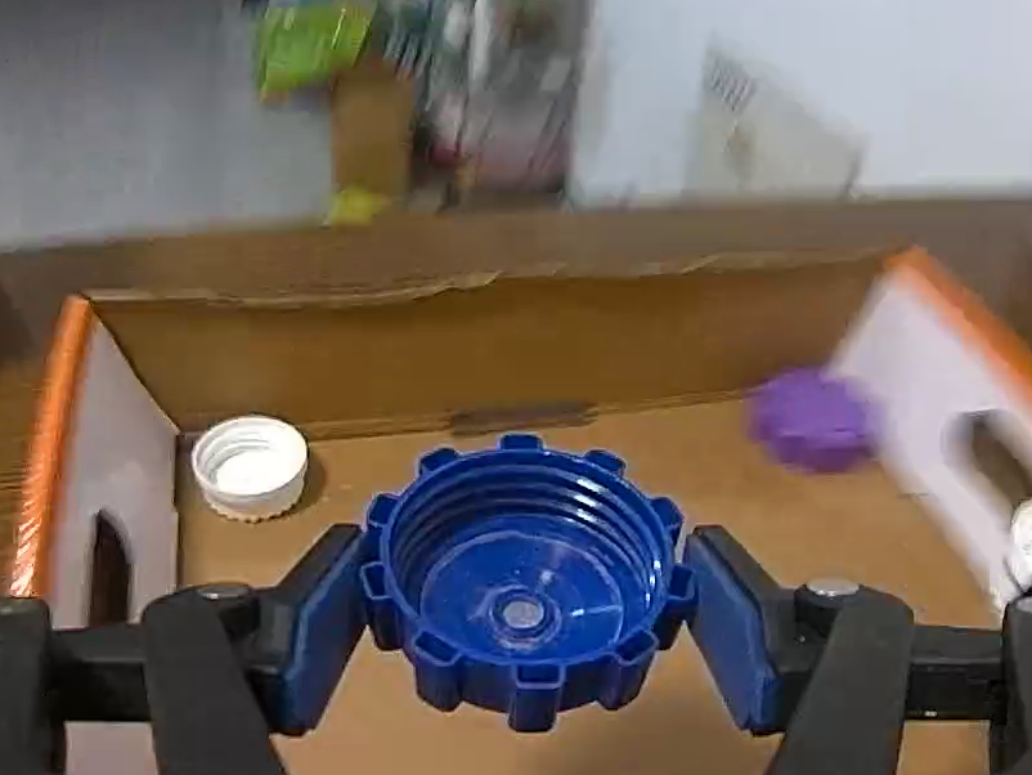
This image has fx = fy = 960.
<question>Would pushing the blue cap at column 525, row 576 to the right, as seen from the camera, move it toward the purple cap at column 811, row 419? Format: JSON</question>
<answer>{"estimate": "yes"}</answer>
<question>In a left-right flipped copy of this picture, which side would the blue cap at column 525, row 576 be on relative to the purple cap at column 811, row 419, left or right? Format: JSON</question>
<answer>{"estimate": "right"}</answer>
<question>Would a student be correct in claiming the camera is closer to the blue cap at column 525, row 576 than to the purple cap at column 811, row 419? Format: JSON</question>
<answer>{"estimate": "yes"}</answer>
